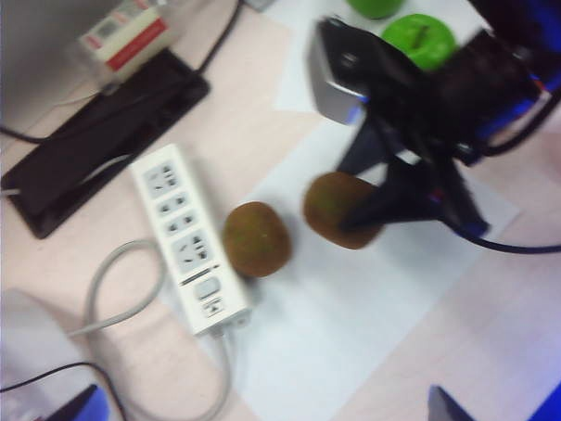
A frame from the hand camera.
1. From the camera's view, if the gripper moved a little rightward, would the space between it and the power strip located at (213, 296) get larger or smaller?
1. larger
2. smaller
1. larger
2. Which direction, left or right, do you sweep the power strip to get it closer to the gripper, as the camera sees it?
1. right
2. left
1. right
